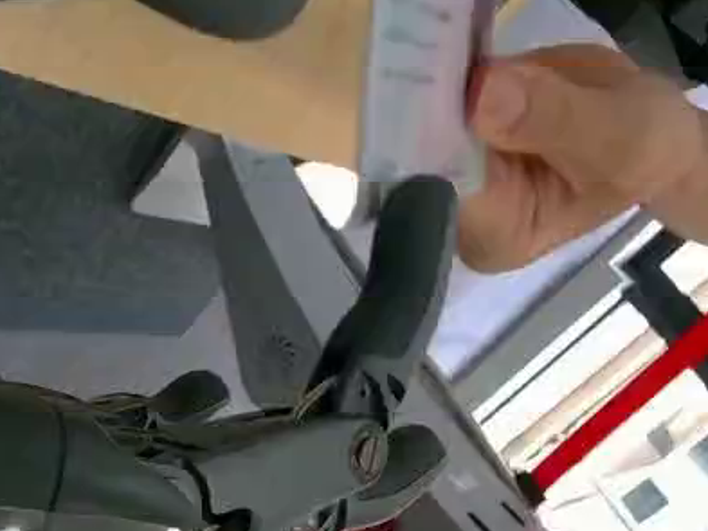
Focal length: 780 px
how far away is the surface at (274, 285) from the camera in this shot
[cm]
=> Roughly 136.8 centimeters.
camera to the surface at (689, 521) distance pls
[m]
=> Roughly 3.209 meters.
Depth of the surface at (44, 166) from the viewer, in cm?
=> Roughly 140.7 centimeters.
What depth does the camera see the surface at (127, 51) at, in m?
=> Roughly 0.425 meters.
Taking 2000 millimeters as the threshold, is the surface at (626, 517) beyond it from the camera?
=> Yes.
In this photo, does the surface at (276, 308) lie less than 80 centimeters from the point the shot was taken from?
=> No.
